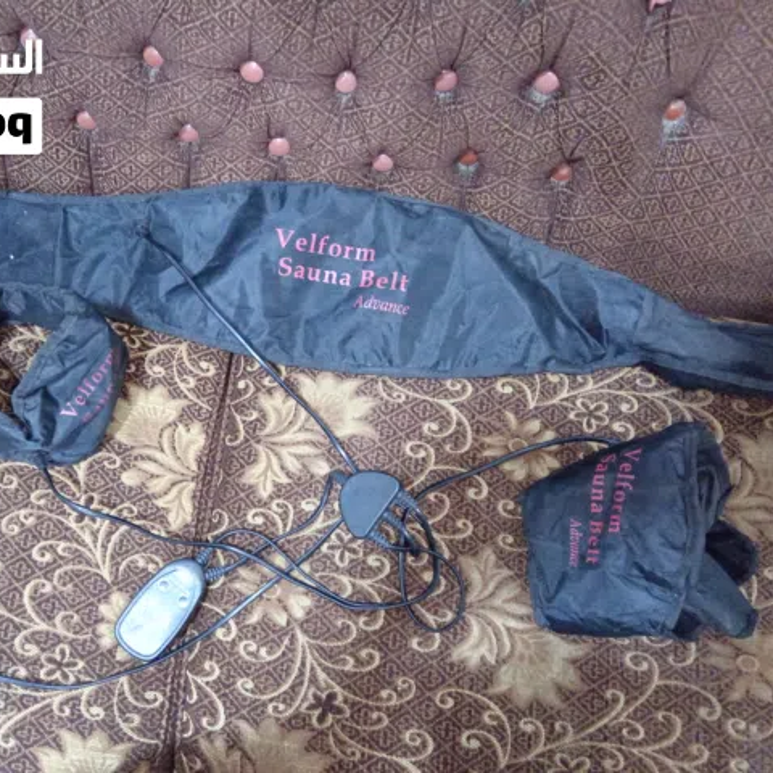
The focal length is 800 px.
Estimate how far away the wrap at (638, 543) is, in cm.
77.2
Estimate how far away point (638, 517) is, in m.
0.730
